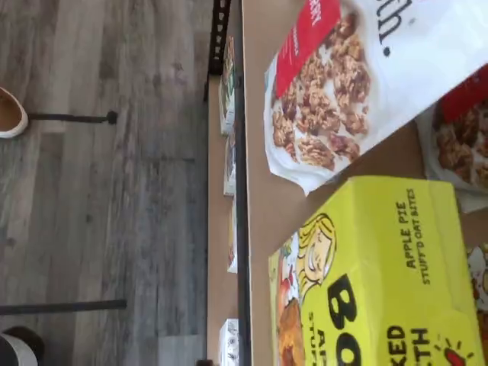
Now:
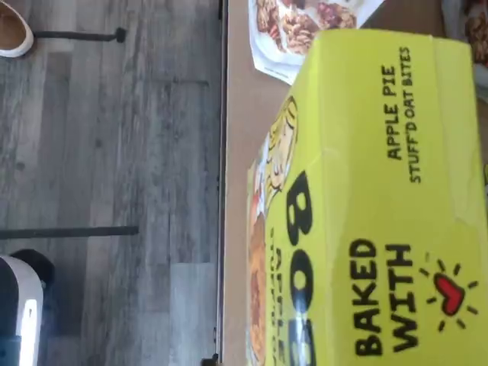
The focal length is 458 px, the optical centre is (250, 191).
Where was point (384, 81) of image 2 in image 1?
[399, 212]
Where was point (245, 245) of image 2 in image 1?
[269, 322]
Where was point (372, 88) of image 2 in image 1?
[391, 218]
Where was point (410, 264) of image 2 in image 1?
[428, 342]
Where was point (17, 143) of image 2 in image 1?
[8, 220]
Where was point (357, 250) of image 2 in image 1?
[392, 333]
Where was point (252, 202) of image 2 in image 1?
[279, 286]
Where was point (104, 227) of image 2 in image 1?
[93, 302]
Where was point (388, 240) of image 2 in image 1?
[412, 326]
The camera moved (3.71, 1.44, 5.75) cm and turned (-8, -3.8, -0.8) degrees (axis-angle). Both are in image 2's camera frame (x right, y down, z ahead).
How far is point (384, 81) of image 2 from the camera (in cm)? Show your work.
In image 1: (399, 212)
Lens distortion: small
Without the rotation = (399, 212) rotated by (8, 3.8, 0.8) degrees = (434, 150)
Disparity in y = 150 - 81 = 69 px
Pixels from centre = 150 - 191 = -41 px
Depth = (focal length * move down - pixels from centre * move ahead) / disparity = (458 * 1.44 - (-41) * 5.75) / 69 = (659.52 - (-235.75)) / 69 = 895.27 / 69 = 13.0 cm
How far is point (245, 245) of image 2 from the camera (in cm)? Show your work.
In image 1: (269, 322)
Lens distortion: small
Without the rotation = (269, 322) rotated by (8, 3.8, 0.8) degrees = (297, 256)
Disparity in x = 297 - 245 = 52 px
Pixels from centre = 297 - 250 = 47 px
Depth = (focal length * move right - pixels from centre * move ahead) / disparity = (458 * 3.71 - 47 * 5.75) / 52 = (1699.18 - 270.25) / 52 = 1428.93 / 52 = 27.5 cm
